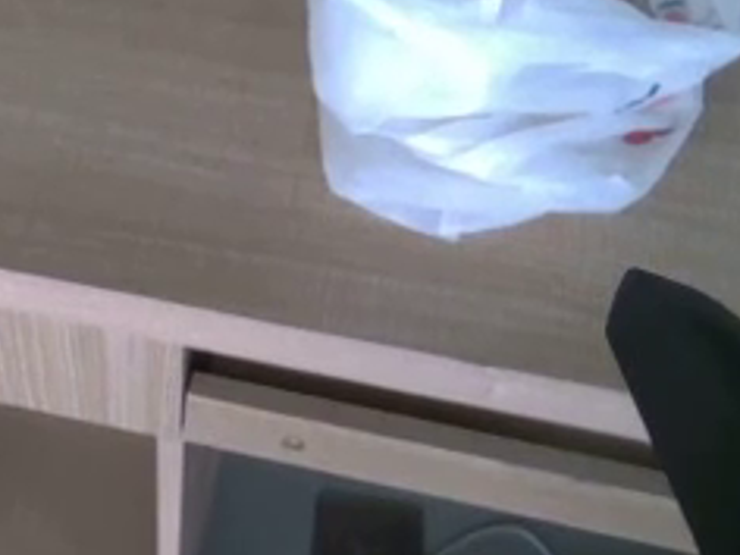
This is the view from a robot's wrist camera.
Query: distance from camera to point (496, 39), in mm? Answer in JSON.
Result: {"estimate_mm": 361}
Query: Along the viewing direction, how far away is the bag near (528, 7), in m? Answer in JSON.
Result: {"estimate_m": 0.358}
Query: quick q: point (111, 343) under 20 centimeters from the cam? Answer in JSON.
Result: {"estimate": false}
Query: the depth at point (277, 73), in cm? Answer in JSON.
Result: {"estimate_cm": 45.3}
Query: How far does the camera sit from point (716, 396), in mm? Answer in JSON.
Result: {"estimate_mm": 117}
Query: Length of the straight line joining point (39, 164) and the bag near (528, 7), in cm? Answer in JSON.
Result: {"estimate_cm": 18.8}
